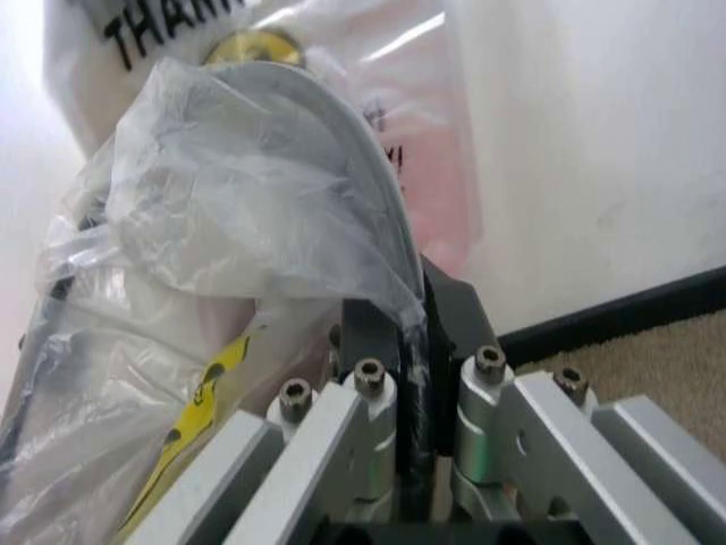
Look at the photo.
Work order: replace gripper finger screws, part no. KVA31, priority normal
distance camera the bag @ column 228, row 227
Answer in inches. A rough figure will do. -> 5 inches
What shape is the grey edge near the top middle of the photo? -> Curved, like an arch
How far would I have to move to get from the spot at pixel column 78, row 237 to the bag @ column 228, row 227 in a straight line, in inches? A rough figure will do. -> 4 inches
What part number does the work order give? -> KVA31
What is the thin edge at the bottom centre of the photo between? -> The two sides of the gripper
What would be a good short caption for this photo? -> Gripper holding a plastic-covered edge
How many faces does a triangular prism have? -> Five
